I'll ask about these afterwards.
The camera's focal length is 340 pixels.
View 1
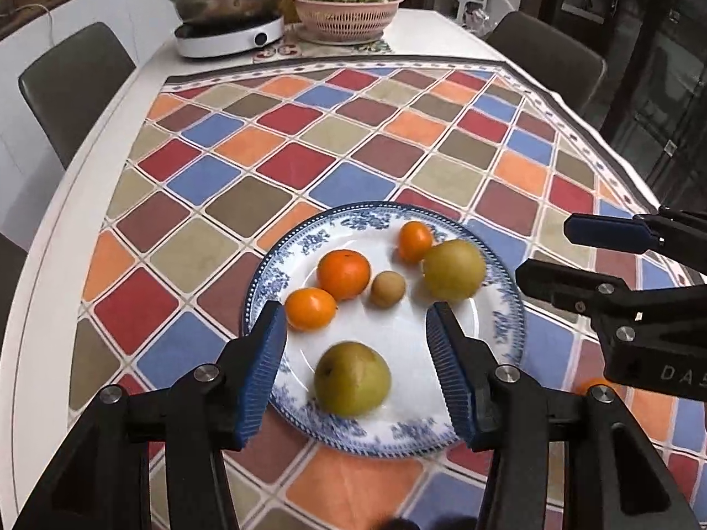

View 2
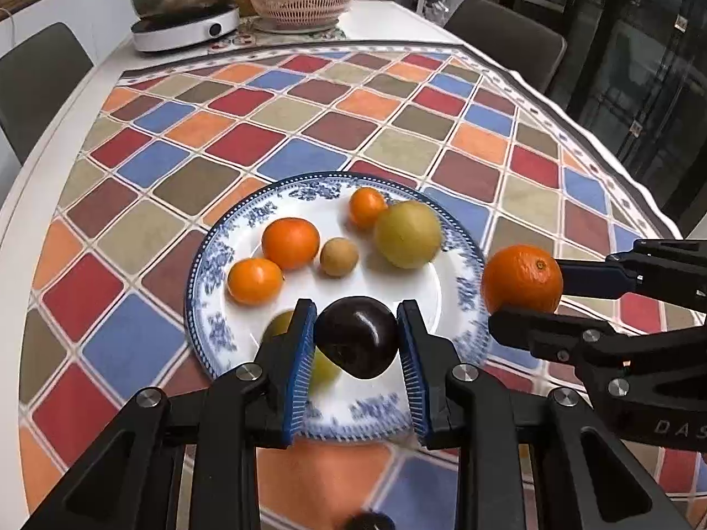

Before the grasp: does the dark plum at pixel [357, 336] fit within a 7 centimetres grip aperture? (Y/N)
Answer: Y
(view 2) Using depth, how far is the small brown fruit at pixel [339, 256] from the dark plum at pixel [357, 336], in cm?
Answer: 12.5 centimetres
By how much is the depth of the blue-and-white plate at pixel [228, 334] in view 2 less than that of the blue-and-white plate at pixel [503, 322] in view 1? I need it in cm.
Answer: 4.5 centimetres
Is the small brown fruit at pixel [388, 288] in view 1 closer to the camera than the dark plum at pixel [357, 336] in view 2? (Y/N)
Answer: N
